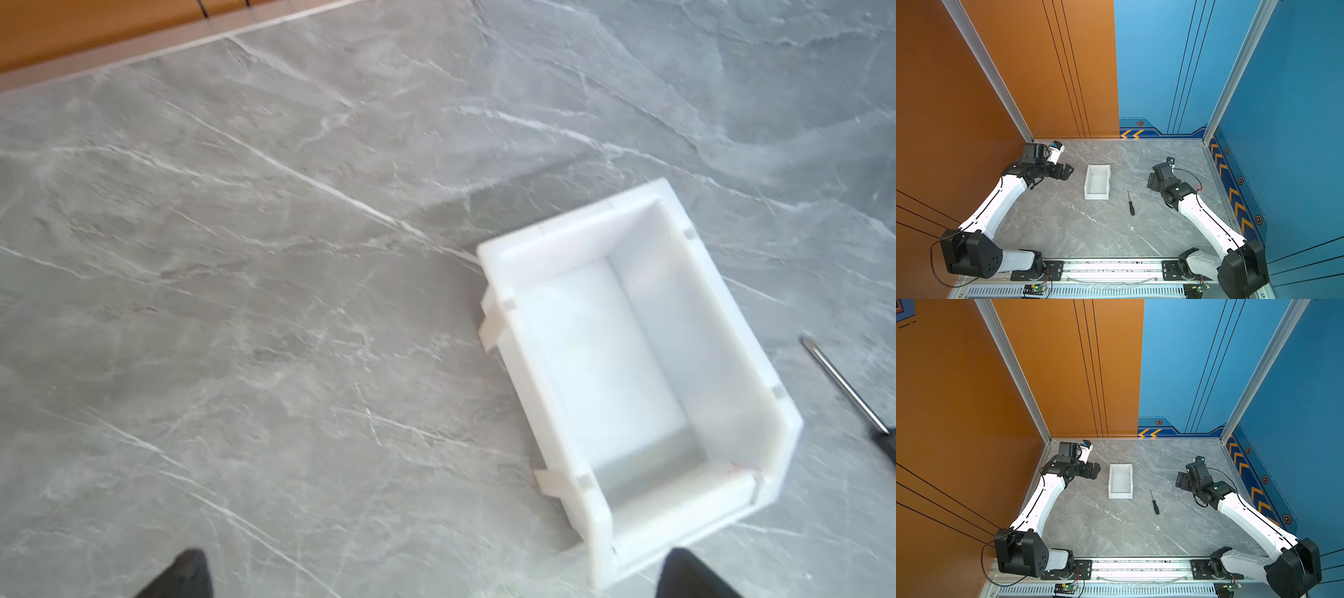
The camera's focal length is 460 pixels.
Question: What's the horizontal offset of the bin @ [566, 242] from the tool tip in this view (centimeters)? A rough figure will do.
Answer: Right: 7 cm.

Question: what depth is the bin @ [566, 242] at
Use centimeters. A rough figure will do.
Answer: 28 cm.

